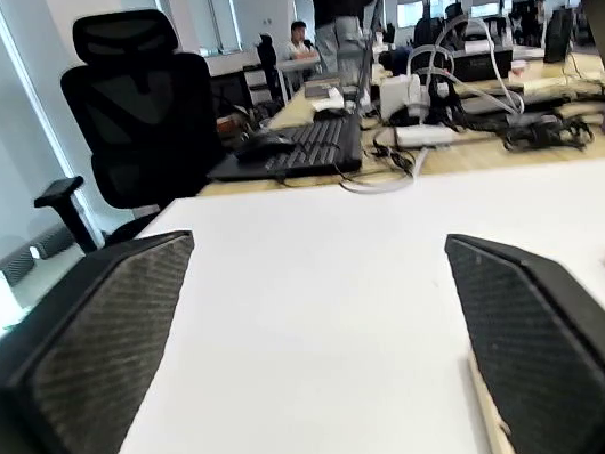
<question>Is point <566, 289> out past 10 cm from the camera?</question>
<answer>no</answer>
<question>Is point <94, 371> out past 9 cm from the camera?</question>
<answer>no</answer>
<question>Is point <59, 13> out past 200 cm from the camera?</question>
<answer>no</answer>
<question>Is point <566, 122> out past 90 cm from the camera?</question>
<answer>no</answer>
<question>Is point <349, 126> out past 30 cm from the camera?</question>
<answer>yes</answer>
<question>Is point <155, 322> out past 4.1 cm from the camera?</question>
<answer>yes</answer>
